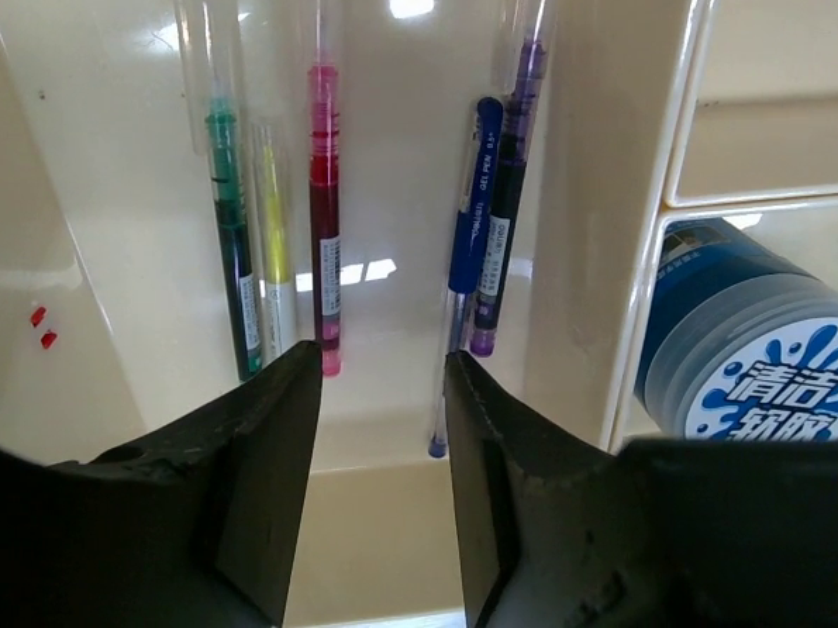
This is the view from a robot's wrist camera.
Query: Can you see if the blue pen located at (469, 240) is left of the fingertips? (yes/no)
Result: no
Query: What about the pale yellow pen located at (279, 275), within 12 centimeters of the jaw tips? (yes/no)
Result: yes
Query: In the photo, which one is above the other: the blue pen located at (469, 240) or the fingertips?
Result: the blue pen located at (469, 240)
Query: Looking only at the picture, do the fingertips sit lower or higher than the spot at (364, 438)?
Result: higher
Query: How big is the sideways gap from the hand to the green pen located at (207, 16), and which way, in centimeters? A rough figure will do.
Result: left by 5 centimeters
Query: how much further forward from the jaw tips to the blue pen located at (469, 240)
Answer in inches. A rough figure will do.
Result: 2 inches
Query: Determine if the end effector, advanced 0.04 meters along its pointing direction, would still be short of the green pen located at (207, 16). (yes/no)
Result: yes
